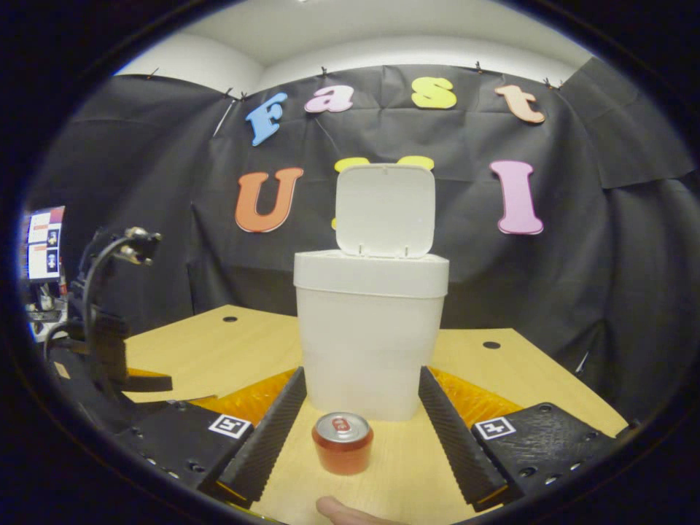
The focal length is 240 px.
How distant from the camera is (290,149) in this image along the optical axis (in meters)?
0.86

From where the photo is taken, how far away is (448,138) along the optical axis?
2.242 feet

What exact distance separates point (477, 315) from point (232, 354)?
0.76 metres

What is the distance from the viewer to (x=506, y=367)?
0.41 m

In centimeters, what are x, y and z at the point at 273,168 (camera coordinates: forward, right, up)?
(87.6, -33.2, 45.1)

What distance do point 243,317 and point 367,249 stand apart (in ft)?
1.91

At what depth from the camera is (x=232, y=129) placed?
0.91 metres

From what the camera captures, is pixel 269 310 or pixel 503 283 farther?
pixel 269 310

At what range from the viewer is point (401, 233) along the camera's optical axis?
0.44 m

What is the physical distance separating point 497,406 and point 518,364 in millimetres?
524

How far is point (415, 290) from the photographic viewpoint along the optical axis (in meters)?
0.25

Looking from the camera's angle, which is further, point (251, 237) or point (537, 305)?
point (251, 237)

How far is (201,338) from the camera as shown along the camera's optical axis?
0.55 m

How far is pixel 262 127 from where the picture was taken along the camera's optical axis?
0.89 metres

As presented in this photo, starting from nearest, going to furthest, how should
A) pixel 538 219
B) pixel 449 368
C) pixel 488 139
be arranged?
pixel 449 368 < pixel 538 219 < pixel 488 139

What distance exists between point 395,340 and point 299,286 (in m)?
0.14

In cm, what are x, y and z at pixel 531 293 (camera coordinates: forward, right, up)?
(60.2, 60.9, -11.4)

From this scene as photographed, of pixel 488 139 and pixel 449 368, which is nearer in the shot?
pixel 449 368

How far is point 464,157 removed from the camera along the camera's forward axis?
2.193 feet

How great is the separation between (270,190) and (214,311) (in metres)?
0.60

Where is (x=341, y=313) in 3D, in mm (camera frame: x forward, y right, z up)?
(271, -10, -69)

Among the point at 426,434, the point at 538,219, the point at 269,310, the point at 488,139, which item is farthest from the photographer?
the point at 269,310

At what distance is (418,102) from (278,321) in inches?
43.59
